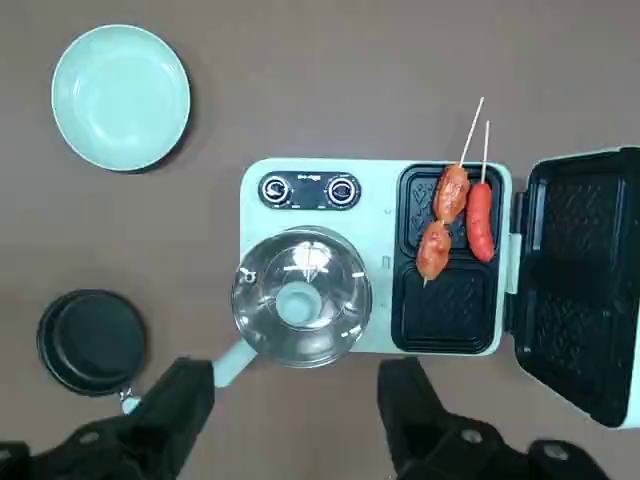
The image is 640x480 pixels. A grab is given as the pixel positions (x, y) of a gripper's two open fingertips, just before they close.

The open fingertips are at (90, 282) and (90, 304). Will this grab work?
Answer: Yes

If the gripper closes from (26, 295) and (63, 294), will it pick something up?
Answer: No

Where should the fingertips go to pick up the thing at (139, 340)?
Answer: [[32, 346], [69, 345]]

